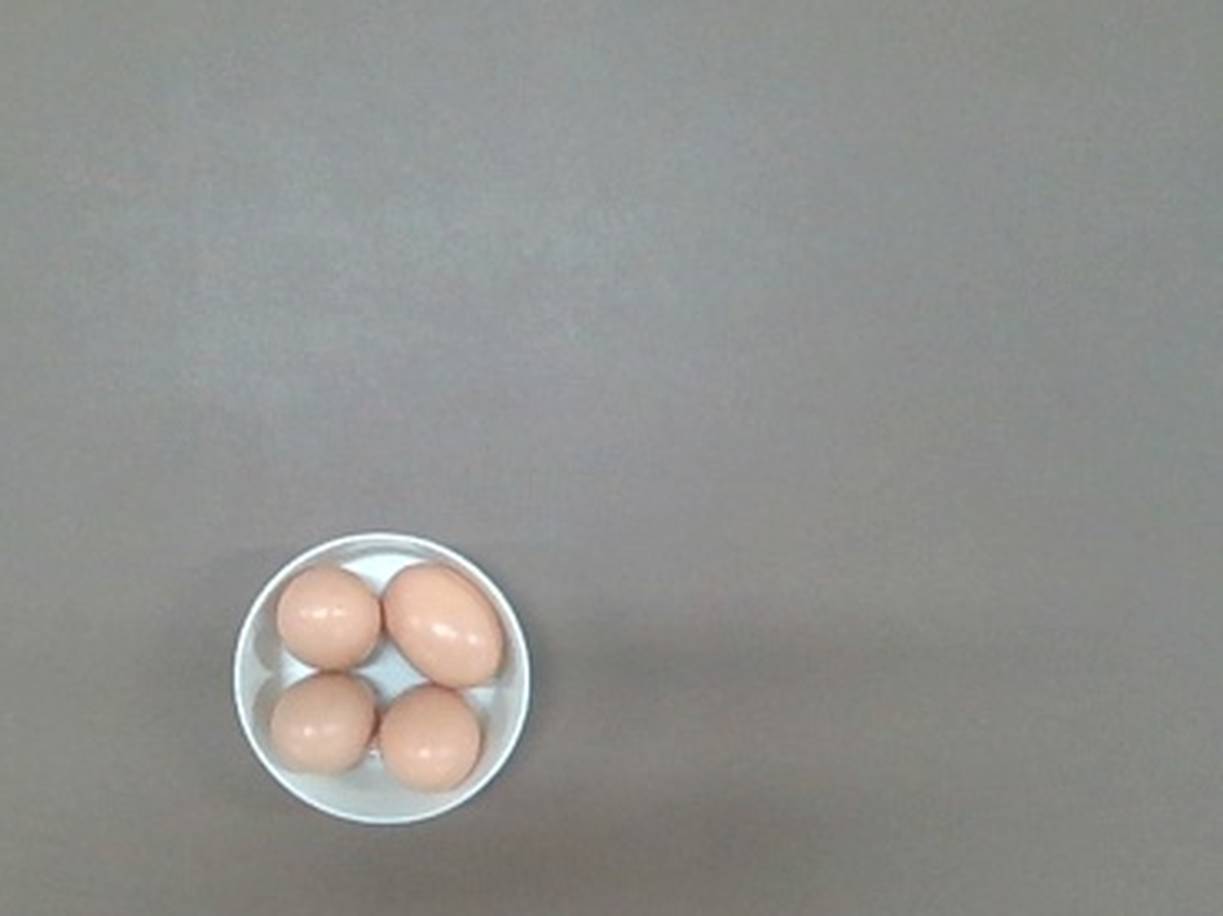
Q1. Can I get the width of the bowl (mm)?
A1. It's about 120 mm across.

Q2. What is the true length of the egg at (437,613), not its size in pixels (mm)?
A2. 58 mm, roughly.

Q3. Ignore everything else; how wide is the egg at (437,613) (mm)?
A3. Probably around 39 mm.

